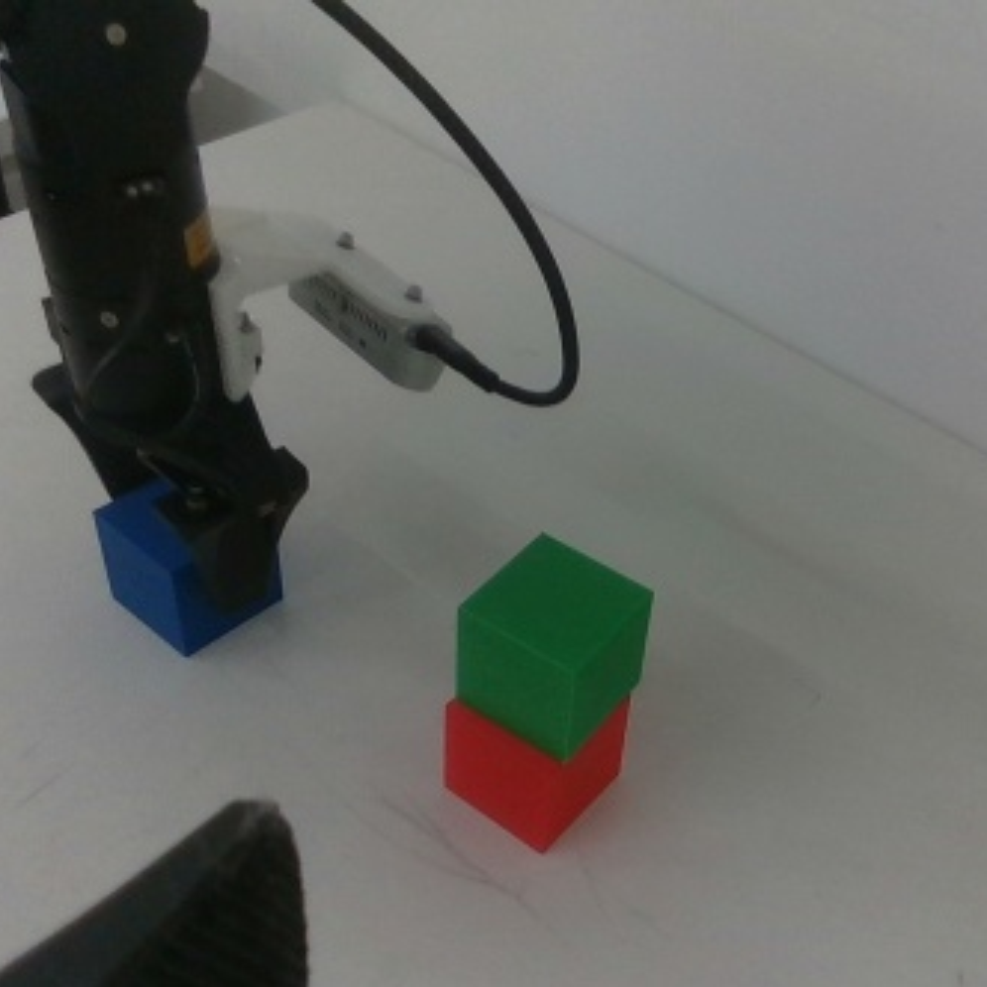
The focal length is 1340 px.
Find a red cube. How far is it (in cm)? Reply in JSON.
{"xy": [533, 765], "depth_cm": 47.5}
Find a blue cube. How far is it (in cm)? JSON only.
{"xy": [182, 566], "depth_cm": 52.2}
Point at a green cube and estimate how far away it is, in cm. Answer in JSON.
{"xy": [557, 631], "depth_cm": 44.6}
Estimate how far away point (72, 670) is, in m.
0.544
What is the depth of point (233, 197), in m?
0.823
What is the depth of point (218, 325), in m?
0.467
